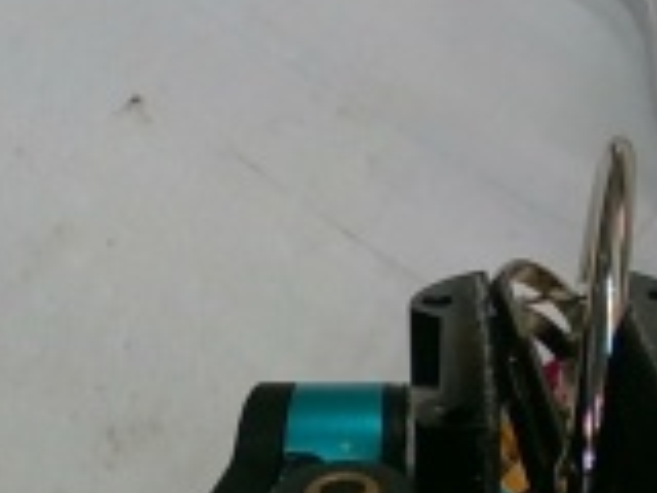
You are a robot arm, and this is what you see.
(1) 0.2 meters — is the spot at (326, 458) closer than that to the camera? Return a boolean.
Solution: True
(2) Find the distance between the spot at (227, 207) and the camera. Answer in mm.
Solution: ~285 millimeters
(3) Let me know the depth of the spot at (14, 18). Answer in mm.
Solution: ~350 millimeters
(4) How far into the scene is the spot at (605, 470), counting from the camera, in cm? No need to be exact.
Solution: ~9 centimeters
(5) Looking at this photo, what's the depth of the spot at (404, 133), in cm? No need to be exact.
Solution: ~28 centimeters
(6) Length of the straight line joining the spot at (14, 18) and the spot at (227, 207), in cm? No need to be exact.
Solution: ~13 centimeters
